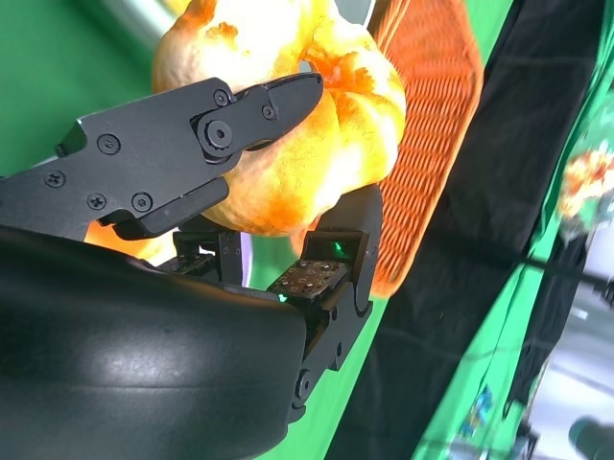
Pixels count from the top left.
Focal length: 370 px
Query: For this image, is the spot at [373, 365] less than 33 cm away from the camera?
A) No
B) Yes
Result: A) No
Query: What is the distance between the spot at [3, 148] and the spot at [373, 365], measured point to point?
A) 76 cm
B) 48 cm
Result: A) 76 cm
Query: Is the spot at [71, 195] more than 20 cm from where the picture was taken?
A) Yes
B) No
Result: B) No
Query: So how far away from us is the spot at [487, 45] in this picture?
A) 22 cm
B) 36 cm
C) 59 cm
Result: C) 59 cm
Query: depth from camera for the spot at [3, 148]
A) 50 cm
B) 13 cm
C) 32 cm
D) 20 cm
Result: D) 20 cm
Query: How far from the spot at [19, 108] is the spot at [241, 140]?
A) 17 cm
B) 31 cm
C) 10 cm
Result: A) 17 cm
